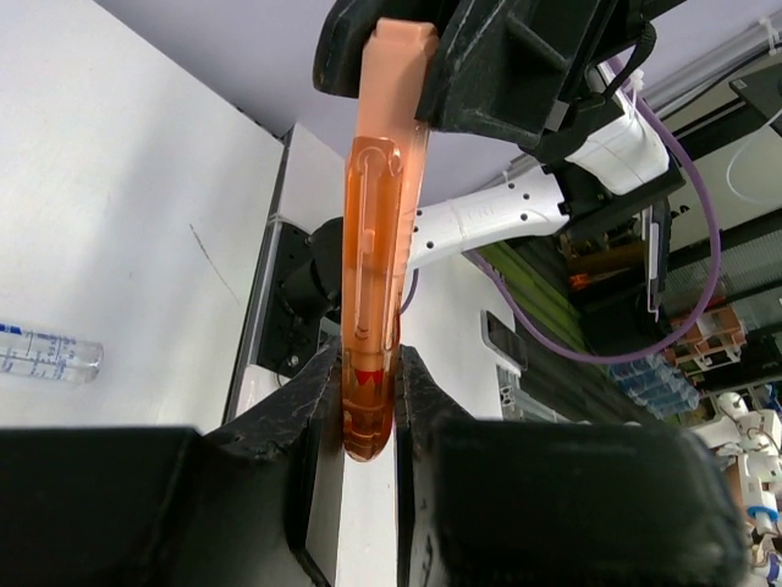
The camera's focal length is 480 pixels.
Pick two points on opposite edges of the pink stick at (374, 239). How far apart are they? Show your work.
True size ≈ 1.5 cm
Endpoints: (343, 236), (410, 244)
Size in pixels = √((410 - 343)² + (244 - 236)²) = 67 px
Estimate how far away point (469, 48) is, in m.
0.089
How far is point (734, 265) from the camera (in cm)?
373.1
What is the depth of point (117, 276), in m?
0.425
